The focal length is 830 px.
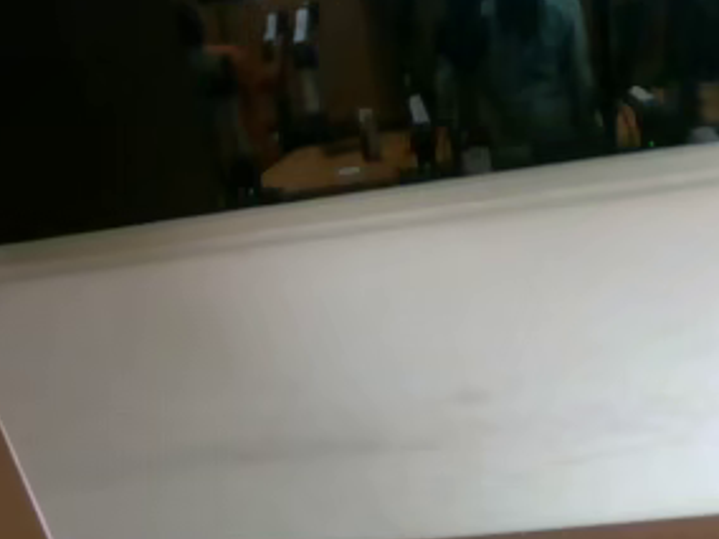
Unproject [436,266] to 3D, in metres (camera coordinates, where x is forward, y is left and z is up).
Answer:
(0.812, -0.077, 0.001)

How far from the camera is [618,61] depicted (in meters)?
0.820

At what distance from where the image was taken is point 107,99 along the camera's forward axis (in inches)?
34.67

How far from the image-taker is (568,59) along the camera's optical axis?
825 millimetres

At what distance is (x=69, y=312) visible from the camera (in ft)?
2.872

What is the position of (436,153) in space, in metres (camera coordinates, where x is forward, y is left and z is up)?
(0.864, -0.081, 0.119)

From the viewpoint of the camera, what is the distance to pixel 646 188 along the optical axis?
30.03 inches

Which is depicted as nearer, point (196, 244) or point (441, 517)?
point (196, 244)

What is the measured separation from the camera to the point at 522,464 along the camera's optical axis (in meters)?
0.867

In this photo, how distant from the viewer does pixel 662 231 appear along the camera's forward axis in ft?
2.533

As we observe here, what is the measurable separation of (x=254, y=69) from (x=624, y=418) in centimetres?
52.4

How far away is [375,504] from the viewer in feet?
2.970

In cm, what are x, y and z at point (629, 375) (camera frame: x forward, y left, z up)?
(82.1, -27.6, -10.9)

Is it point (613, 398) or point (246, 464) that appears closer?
point (613, 398)

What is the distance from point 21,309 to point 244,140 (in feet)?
0.967

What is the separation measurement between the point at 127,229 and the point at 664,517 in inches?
25.99

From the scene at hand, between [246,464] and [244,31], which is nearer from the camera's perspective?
[244,31]

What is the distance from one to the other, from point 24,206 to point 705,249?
70.7cm

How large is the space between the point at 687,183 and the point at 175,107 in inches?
20.25

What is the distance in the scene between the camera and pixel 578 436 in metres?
0.850

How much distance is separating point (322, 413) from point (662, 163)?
42.7cm
